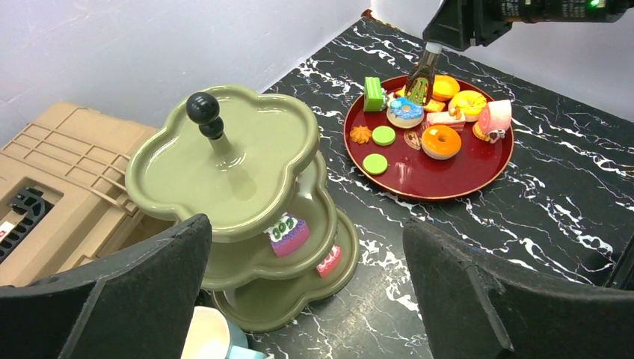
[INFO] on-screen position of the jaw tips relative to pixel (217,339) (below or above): above
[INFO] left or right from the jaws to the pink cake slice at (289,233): left
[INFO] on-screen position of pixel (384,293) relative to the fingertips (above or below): below
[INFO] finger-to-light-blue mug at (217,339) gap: 296 mm
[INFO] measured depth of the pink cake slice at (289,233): 372 mm
